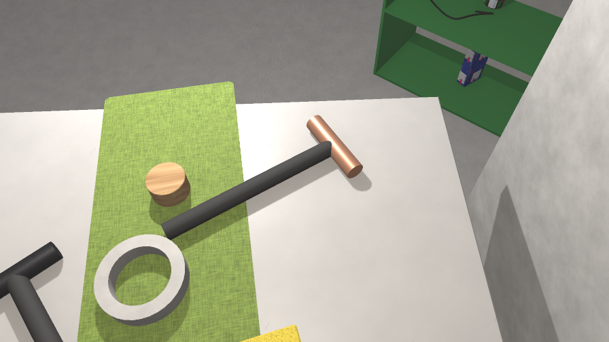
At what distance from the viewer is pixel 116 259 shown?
56.4 cm

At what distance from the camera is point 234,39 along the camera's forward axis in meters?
1.96

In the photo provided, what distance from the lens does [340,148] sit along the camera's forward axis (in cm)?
65.0

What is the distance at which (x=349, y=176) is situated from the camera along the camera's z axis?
64.4cm

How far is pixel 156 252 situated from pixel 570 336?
0.58 meters

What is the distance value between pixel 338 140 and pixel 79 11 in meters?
1.93

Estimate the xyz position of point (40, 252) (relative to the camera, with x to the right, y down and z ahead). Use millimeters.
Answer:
(-331, 103, 570)

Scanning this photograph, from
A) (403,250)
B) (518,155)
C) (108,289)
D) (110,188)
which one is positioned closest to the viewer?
(108,289)

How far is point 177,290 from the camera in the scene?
54.0 cm

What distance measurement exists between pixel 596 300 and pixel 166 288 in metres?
0.54

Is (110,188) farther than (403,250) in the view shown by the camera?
Yes

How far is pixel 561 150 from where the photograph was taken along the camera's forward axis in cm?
64.9

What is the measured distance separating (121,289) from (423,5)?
4.582 ft

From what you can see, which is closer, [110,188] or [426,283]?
[426,283]

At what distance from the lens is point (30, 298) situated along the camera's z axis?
53.9cm

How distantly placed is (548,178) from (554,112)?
0.10 metres

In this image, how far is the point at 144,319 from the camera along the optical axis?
0.53 metres

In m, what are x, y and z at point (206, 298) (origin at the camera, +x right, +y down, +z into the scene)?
(-0.120, 0.157, 0.559)

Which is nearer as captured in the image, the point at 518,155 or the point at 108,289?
the point at 108,289

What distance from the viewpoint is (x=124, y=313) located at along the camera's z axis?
52.6cm

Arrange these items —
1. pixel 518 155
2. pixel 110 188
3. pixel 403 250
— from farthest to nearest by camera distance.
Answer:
pixel 518 155, pixel 110 188, pixel 403 250

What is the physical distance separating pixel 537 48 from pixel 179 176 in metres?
1.28

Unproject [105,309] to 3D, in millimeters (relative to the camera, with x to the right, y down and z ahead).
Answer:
(-232, 162, 529)
